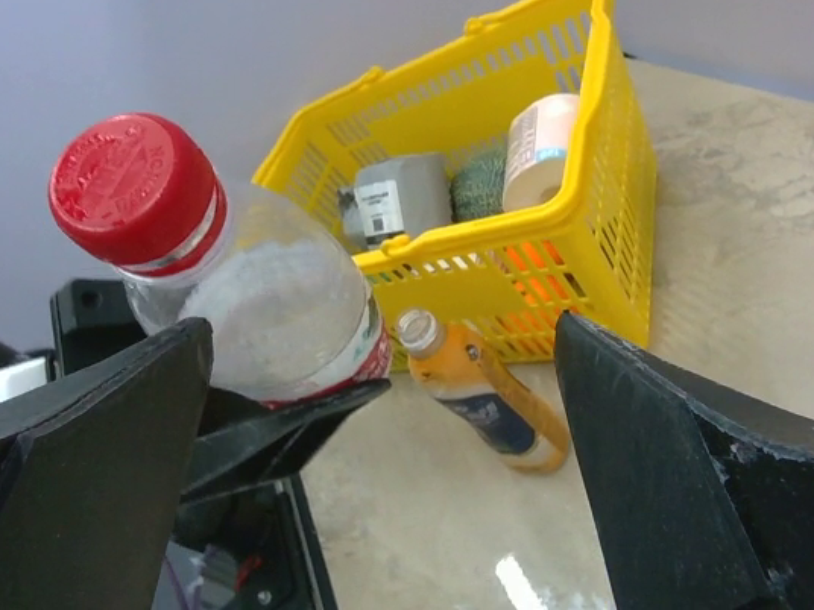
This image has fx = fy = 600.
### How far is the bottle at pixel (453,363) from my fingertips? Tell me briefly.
From the end effector fingertips to the bottle at pixel (453,363) it is 31 cm.

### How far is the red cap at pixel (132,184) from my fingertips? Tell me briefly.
From the end effector fingertips to the red cap at pixel (132,184) it is 7 cm.

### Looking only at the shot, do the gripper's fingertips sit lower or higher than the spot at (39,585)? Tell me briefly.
In the shot, the gripper's fingertips appear higher than the spot at (39,585).

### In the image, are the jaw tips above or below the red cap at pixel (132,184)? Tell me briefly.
In the image, the jaw tips are below the red cap at pixel (132,184).

